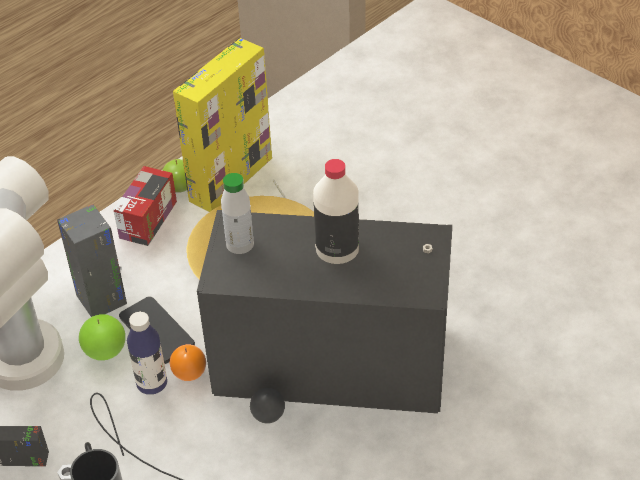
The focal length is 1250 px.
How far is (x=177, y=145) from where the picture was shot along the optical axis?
378.4cm

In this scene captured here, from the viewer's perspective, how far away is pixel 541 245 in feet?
7.463

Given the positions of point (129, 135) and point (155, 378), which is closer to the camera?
point (155, 378)

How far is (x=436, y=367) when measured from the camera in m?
1.936

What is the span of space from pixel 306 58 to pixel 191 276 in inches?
60.32

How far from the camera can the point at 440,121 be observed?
2.524 metres

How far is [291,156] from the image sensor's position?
2.464m

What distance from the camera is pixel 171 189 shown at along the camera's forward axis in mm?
2343

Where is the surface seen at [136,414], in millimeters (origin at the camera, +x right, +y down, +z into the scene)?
(-299, 284, 2037)

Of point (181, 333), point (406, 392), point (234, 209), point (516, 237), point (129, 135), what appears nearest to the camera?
point (234, 209)

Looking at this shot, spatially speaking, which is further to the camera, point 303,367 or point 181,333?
point 181,333

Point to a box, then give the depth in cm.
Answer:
(224, 122), 226.1 cm

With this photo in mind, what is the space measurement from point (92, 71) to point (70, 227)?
2.074m

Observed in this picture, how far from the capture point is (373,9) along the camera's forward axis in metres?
4.242

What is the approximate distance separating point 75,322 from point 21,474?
1.033 feet

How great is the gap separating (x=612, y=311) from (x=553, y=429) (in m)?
0.279

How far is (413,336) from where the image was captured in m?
1.889

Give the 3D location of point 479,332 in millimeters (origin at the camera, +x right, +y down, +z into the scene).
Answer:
(273, 158, 2136)
